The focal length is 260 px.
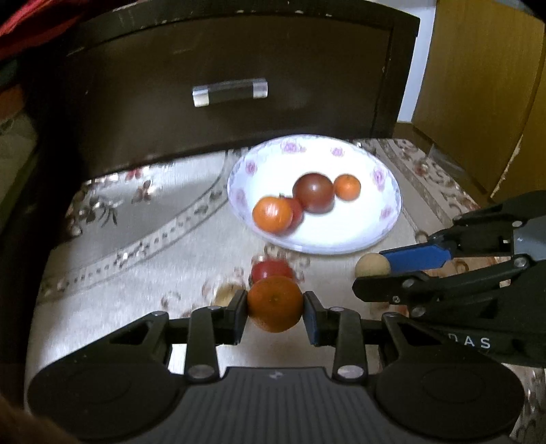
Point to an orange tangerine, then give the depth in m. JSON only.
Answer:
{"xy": [272, 214], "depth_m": 0.202}

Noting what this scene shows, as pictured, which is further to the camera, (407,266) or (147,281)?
(147,281)

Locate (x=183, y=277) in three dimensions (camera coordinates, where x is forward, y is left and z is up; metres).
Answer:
(0.214, 0.081, -0.035)

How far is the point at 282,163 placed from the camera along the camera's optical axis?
11.71 inches

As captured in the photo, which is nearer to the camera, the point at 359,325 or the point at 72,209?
the point at 359,325

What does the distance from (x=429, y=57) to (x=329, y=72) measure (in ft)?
2.305

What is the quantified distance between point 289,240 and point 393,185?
13.0cm

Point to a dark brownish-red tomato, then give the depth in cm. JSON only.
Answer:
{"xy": [313, 193], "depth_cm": 22.8}

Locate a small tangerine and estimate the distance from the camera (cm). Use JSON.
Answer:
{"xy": [346, 187], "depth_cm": 25.3}

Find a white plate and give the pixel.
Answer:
(341, 243)

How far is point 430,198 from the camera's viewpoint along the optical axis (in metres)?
0.282

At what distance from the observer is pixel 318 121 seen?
33.3cm

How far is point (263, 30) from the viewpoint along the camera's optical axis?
21.7 centimetres

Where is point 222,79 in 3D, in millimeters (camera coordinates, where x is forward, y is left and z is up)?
(254, 62, 187)

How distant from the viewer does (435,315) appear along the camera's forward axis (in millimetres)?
94

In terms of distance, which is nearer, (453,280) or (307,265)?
(453,280)

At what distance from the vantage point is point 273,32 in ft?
0.726

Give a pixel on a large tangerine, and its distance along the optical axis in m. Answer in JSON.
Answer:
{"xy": [275, 304], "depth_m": 0.131}

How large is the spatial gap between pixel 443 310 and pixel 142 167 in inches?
13.93

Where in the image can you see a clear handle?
(229,91)

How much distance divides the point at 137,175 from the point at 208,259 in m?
0.173

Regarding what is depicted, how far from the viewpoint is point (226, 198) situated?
0.911 feet

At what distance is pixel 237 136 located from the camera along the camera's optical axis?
32.3 cm
